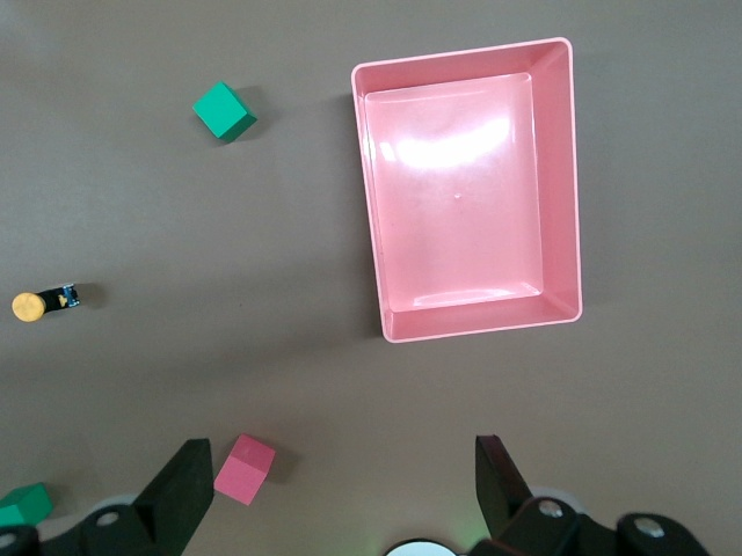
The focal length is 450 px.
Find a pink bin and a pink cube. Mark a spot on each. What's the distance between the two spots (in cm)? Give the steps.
Pink bin: at (467, 132), depth ~ 59.2 cm
Pink cube: at (244, 474), depth ~ 62.9 cm
Gap across the image ~ 56.1 cm
Depth gap = 62.9 - 59.2 = 3.7 cm
Distance = sqrt(gap across the image**2 + depth gap**2) = sqrt(56.1**2 + 3.7**2) = 56.2 cm
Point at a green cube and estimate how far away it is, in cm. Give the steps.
Pixel: (223, 110)
Opposite edges: (207, 127), (240, 99)
Span in the image = sqrt((240 - 207)**2 + (127 - 99)**2) = 43 px
Physical span ~ 5.3 cm
Depth = focal length * physical span / span in the image = 450 * 5.3 / 43 = 55.5 cm
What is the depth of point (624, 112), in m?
0.584
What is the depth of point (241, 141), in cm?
59.8
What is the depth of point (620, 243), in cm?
62.0
